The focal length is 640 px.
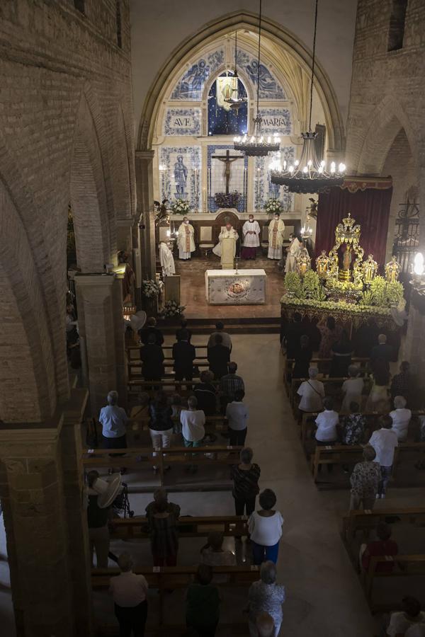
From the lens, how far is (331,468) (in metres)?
9.95

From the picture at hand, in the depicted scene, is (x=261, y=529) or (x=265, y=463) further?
(x=265, y=463)

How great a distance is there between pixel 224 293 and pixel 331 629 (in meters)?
11.0

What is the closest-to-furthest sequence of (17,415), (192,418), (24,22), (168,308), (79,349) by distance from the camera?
(24,22) → (17,415) → (192,418) → (79,349) → (168,308)

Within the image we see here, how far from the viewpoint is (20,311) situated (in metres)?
5.52

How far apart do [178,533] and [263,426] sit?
3828 millimetres

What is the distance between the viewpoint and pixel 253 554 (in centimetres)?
753

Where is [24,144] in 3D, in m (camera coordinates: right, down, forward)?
(-1.52, -1.41, 5.20)

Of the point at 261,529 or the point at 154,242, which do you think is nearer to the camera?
the point at 261,529

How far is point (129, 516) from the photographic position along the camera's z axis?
864 cm

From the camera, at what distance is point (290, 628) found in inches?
279

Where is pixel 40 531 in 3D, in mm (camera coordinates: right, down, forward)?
(-1690, 2095, 6340)

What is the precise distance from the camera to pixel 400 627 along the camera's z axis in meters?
5.94

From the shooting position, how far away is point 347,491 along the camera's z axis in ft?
31.3

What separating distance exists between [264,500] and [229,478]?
2.92 metres

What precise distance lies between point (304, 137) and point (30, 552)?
632 cm

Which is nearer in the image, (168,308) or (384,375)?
(384,375)

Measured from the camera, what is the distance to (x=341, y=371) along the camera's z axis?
12.1 metres

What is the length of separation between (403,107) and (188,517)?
30.0 ft

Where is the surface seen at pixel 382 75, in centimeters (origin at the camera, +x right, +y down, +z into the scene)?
(366, -523, 1385)

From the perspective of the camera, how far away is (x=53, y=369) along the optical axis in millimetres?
6438

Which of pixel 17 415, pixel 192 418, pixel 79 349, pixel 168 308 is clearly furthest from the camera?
pixel 168 308

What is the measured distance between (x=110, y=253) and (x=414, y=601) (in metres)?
7.21
